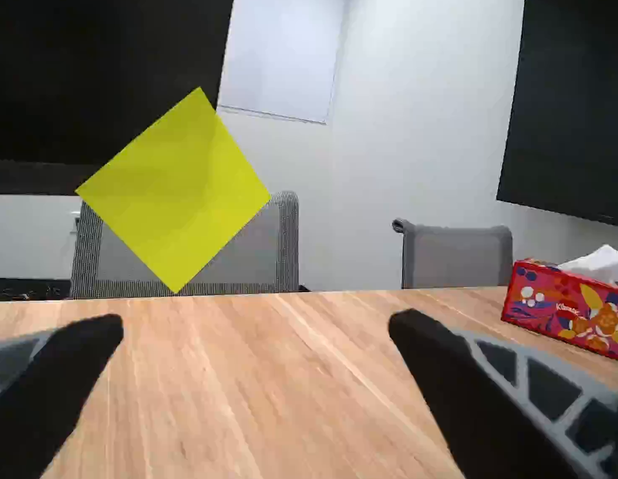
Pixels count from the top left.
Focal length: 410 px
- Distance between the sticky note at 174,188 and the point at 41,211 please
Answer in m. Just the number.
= 2.369
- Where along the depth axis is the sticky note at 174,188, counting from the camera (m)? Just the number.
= 0.196
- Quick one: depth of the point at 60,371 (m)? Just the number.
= 0.077
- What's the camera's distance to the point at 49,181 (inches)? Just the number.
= 6.2
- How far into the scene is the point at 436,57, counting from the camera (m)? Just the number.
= 1.795
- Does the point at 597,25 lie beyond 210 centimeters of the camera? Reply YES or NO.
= NO
